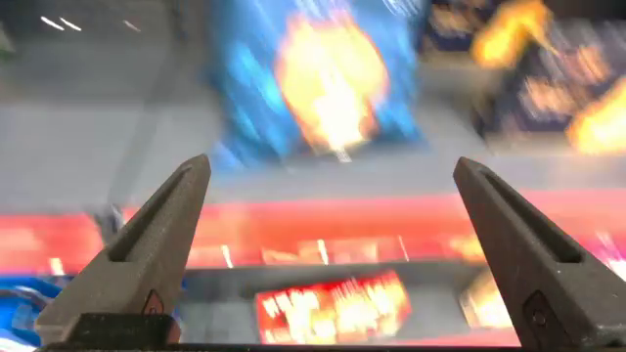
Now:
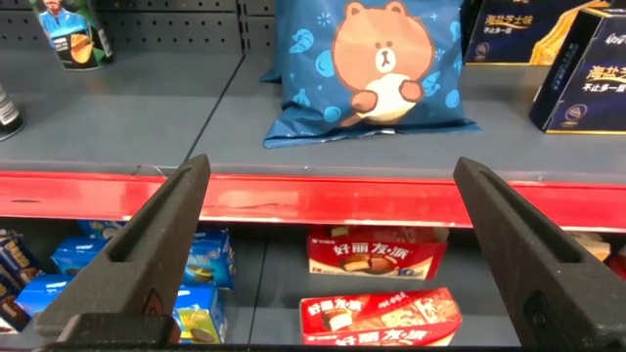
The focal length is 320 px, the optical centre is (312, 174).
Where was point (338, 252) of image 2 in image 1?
hidden
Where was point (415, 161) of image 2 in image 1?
[367, 186]
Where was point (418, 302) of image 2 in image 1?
[370, 290]
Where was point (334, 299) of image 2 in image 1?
[288, 292]
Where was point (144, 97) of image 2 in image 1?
[58, 106]
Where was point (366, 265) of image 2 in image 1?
hidden
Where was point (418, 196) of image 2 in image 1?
[370, 222]
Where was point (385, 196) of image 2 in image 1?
[338, 223]
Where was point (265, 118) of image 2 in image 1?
[206, 135]
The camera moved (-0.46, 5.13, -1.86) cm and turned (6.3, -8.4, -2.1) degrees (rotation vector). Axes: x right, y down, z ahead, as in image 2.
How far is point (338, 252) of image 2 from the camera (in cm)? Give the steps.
In image 1: hidden, so can't triangulate
Depth ≈ 61.1 cm
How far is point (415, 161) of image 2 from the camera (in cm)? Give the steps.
In image 1: (367, 186)
Lens distortion: small
Corrected for the turn = (367, 186) rotated by (-6.3, 8.4, 2.1) degrees = (417, 226)
Disparity in y = 226 - 161 = 65 px
Pixels from centre = 226 - 174 = 52 px
Depth = (focal length * move down - pixels from centre * move ahead) / disparity = (320 * 5.13 - 52 * (-1.86)) / 65 = (1641.6 - (-96.72)) / 65 = 1738.32 / 65 = 26.7 cm
